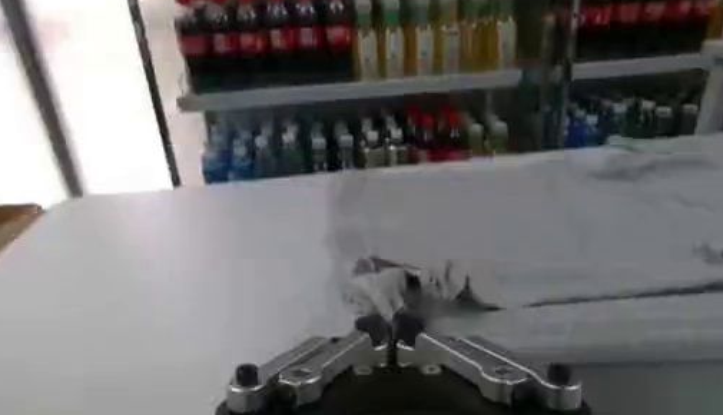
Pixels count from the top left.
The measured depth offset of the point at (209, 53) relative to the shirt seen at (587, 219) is 0.791 m.
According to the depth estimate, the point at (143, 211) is 0.448 m from the camera.
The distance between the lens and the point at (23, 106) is 1.782 m.
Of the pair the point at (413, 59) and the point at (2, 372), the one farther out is the point at (413, 59).
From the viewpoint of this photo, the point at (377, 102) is 1.468 m away.
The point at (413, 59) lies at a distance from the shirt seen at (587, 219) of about 0.929 m.
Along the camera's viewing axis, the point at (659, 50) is 1.262 m out.
